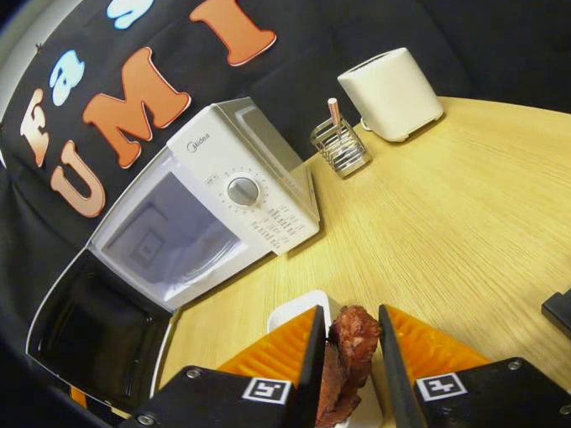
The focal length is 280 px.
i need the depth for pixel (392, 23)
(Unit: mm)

524 mm

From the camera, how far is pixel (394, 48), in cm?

56.7 cm

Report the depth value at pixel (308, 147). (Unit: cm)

74.7 cm

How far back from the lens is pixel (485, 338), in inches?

4.9 in

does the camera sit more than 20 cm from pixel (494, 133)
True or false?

true

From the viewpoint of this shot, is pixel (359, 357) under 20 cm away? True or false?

true

